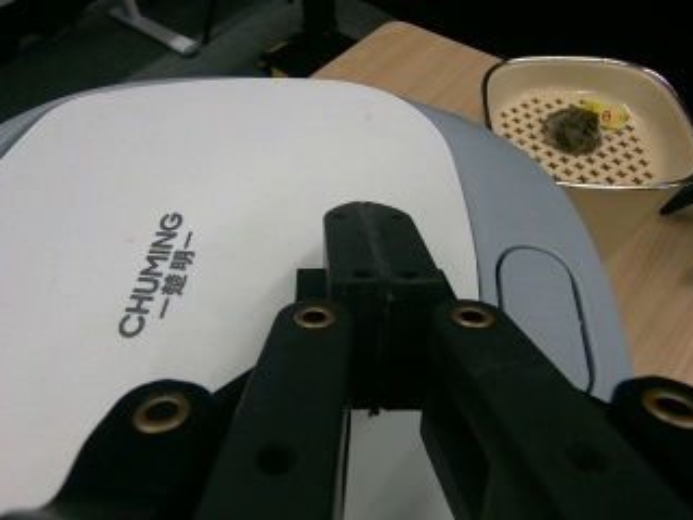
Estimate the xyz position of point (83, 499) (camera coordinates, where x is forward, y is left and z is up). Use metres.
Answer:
(0.047, 0.027, -0.025)

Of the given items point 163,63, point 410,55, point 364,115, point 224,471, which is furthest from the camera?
point 163,63

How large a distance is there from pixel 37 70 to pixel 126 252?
2.08 metres

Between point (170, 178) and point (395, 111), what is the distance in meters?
0.08

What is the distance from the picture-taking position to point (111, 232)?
13.2 cm

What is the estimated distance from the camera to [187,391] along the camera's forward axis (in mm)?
62

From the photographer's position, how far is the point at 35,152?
0.489 ft

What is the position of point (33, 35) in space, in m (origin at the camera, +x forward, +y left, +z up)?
(1.821, 1.259, 0.902)

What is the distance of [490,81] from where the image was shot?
14.31 inches

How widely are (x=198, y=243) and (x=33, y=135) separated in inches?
3.29

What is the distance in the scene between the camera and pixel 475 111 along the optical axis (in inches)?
21.32

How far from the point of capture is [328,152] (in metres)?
0.15

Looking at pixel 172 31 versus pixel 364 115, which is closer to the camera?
pixel 364 115

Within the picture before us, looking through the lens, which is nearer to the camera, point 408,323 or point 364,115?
point 408,323

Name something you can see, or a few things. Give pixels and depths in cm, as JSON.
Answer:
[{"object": "cream square container", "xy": [592, 131], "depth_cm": 34.8}, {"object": "white lid", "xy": [141, 269], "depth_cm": 12.5}]

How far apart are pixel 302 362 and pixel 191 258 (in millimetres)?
64

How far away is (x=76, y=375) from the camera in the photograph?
102mm

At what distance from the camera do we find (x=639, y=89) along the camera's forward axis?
364mm
